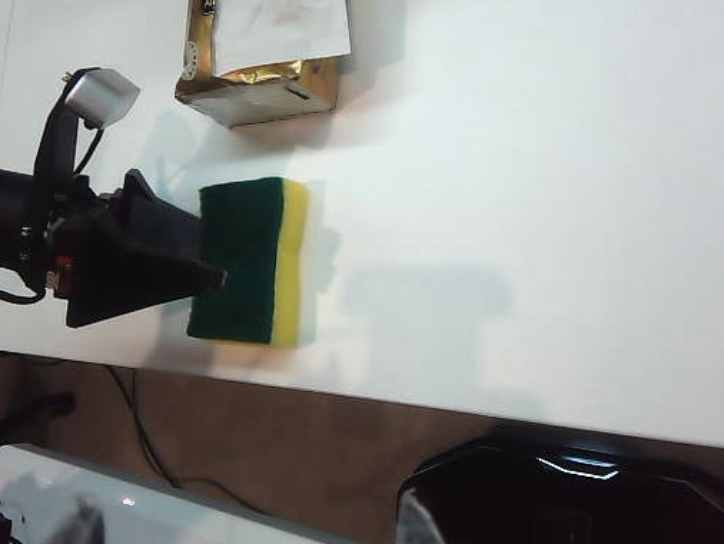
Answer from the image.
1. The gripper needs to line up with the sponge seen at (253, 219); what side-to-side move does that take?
left 35 millimetres
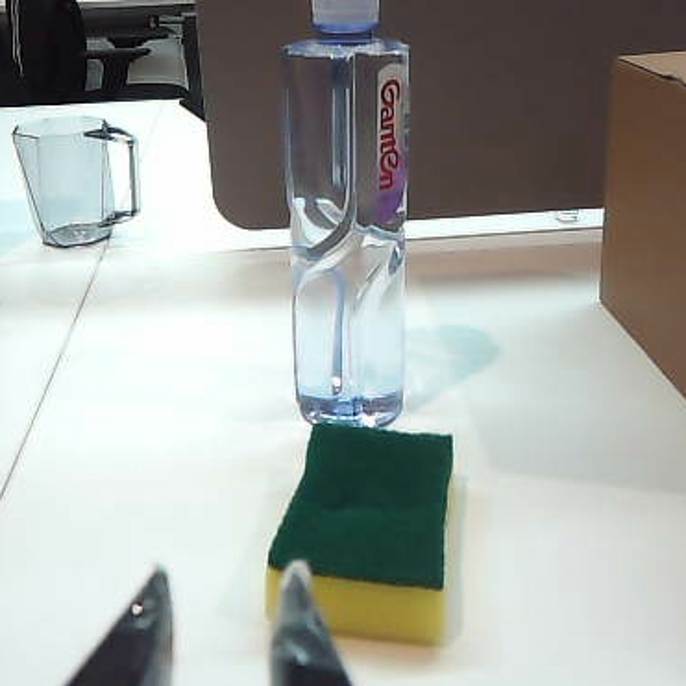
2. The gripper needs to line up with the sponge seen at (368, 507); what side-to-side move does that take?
right 34 millimetres
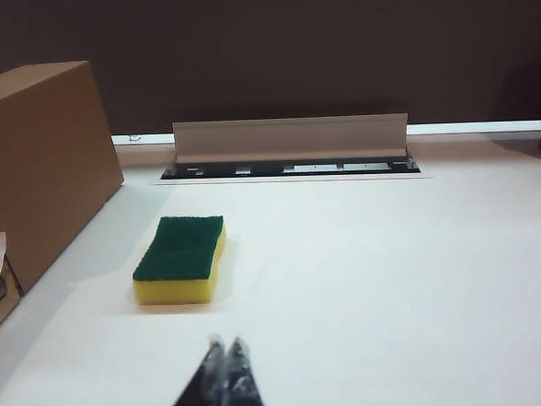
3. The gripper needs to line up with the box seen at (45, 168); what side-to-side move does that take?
left 227 millimetres
